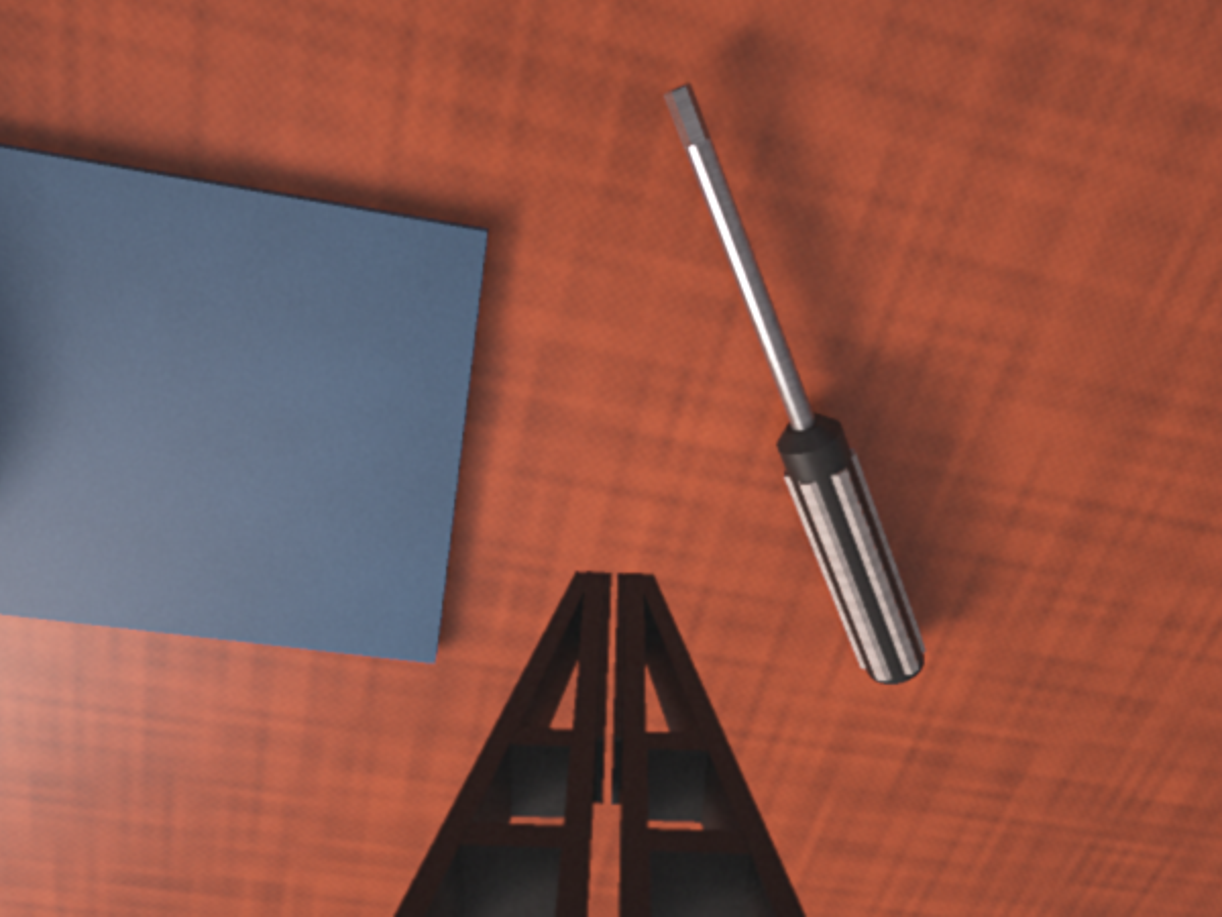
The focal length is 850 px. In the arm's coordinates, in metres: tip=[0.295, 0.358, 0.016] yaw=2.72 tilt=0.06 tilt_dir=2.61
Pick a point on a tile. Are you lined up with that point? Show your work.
Tile: at (212, 406)
Spot straight below the gripper: (598, 379)
Offset right in the image ≈ -0.078 m
Offset up in the image ≈ -0.005 m
Image right, in the arm's axes = (cos(yaw), sin(yaw)) = (cos(2.72), sin(2.72)) = (-0.912, 0.409)
Image up, in the arm's axes = (-sin(yaw), cos(yaw)) = (-0.409, -0.912)
Move = offset right · image right + offset up · image up = -0.078 · (-0.912, 0.409) + (-0.005) · (-0.409, -0.912) = (0.073, -0.027) m
New position = tip + move = (0.295, 0.358) + (0.073, -0.027) = (0.368, 0.331) m
Distance to move = √(0.073² + (-0.027)²) = 0.078 m
Lined up (within 0.02 m)? 0.078 ≥ 0.02, so no
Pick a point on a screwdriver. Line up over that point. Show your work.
Screwdriver: at (813, 447)
Spot straight below the gripper: (598, 379)
Offset right in the image ≈ 0.043 m
Offset up in the image ≈ -0.008 m
Image right, in the arm's axes = (cos(yaw), sin(yaw)) = (cos(2.72), sin(2.72)) = (-0.912, 0.409)
Image up, in the arm's axes = (-sin(yaw), cos(yaw)) = (-0.409, -0.912)
Move = offset right · image right + offset up · image up = 0.043 · (-0.912, 0.409) + (-0.008) · (-0.409, -0.912) = (-0.036, 0.025) m
New position = tip + move = (0.295, 0.358) + (-0.036, 0.025) = (0.259, 0.383) m
Distance to move = √((-0.036)² + 0.025²) = 0.044 m
Already lined up (within 0.02 m)? 0.044 ≥ 0.02, so no
